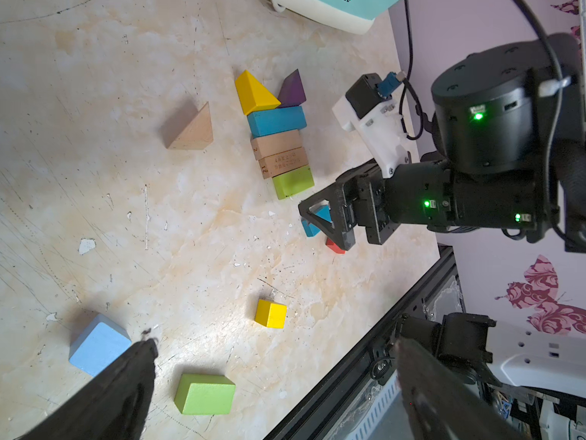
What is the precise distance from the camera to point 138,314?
8.97 inches

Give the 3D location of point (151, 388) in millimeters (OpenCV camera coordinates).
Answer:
(-53, 59, 93)

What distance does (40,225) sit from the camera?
0.606ft

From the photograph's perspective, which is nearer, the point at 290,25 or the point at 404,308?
the point at 290,25

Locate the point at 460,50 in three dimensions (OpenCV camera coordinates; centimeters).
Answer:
(36.5, -35.2, 59.0)

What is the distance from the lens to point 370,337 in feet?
1.507

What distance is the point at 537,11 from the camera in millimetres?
510

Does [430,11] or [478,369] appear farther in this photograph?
[430,11]

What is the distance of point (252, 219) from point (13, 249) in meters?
0.214

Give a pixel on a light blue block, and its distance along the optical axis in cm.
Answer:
(100, 345), 18.4 cm

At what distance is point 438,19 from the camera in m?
0.597

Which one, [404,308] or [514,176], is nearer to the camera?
[514,176]

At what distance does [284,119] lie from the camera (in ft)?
1.126

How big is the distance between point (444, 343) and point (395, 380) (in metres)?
0.118

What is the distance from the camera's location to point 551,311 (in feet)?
2.055

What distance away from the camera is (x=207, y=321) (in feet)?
0.889

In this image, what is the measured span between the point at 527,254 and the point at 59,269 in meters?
0.831

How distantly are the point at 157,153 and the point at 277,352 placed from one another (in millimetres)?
261
